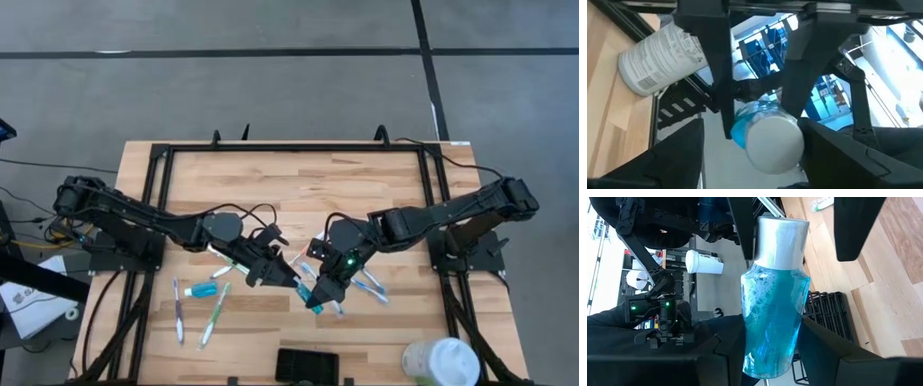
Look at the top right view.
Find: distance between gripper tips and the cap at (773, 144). 0.6 in
